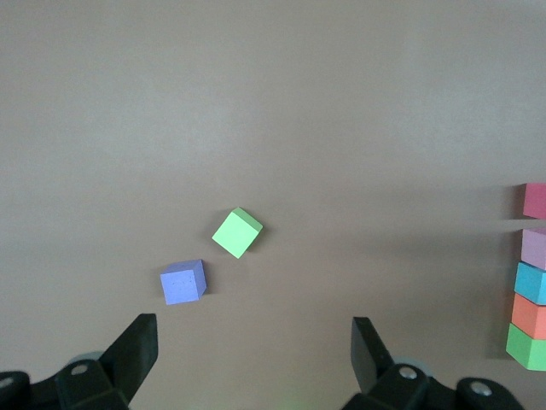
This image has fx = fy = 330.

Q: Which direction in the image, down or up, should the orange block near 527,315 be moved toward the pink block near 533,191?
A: up
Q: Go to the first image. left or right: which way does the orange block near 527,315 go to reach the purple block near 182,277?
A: left
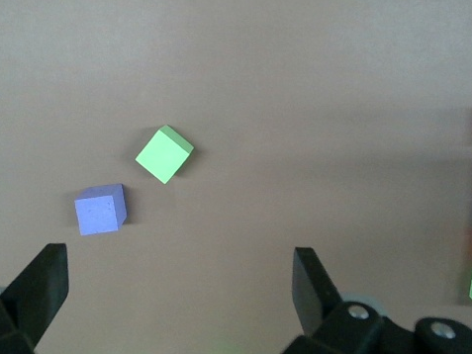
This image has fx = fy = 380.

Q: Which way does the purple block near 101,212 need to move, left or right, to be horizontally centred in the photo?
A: right
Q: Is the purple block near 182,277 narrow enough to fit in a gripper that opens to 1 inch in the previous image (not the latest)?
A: no
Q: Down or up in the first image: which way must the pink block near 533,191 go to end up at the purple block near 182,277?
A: down
